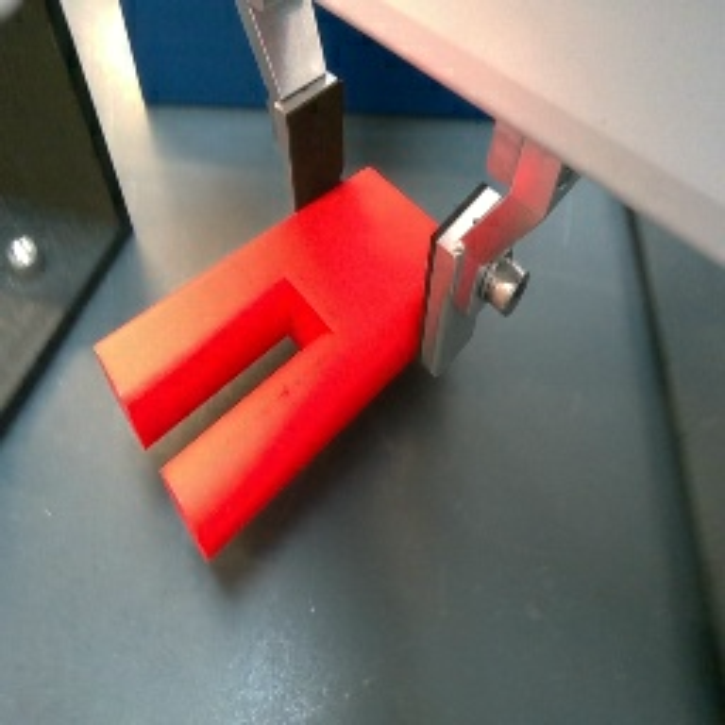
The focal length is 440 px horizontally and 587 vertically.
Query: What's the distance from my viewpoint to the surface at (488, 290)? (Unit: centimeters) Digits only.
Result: 11.4
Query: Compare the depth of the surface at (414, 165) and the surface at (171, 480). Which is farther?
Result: surface at (414, 165)
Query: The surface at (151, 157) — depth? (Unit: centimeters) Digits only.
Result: 21.0
